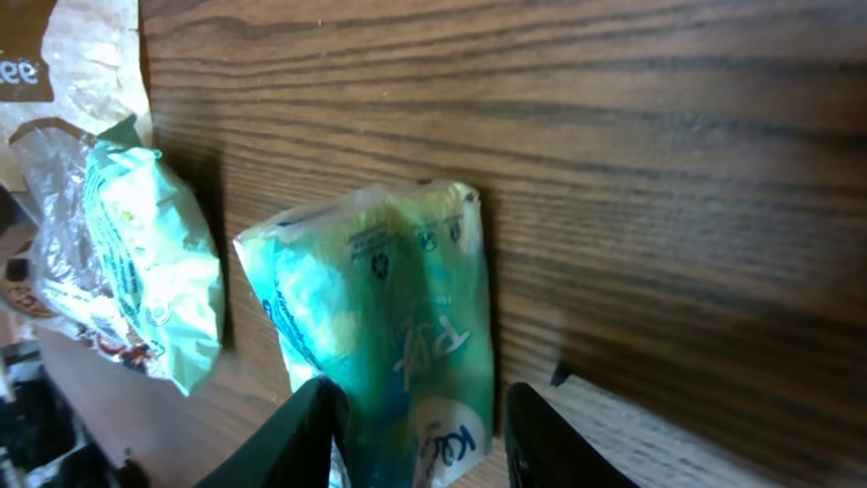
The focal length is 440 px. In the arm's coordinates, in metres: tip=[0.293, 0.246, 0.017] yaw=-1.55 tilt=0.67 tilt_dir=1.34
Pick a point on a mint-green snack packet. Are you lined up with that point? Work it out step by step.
Mint-green snack packet: at (366, 266)
Going straight down, the gripper lands at: (428, 403)
Error right in the picture ~ -0.005 m
Error up in the picture ~ 0.034 m
Picture right, in the arm's axes = (cos(yaw), sin(yaw)) = (cos(-1.55), sin(-1.55)) = (0.021, -1.000)
Picture up, in the arm's axes = (-sin(yaw), cos(yaw)) = (1.000, 0.021)
Move = error right * picture right + error up * picture up = -0.005 * (0.021, -1.000) + 0.034 * (1.000, 0.021) = (0.034, 0.006) m
New position = tip + move = (0.293, 0.246) + (0.034, 0.006) = (0.327, 0.252) m
Distance to move = sqrt(0.034**2 + 0.006**2) = 0.035 m
Lined up (within 0.02 m)? 0.035 >= 0.02, so no
